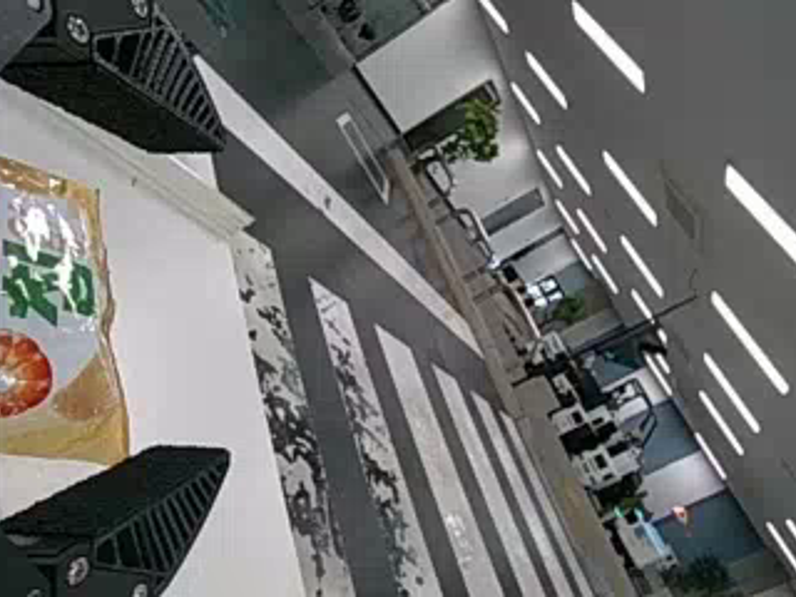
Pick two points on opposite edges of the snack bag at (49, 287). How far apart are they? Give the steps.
Actual size ≈ 15.6 cm
Edge pixels: (49, 175), (49, 456)
Size in the image = 456 - 175 = 281 px
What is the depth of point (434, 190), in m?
9.272
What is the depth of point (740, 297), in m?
5.356
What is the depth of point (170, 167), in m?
0.569
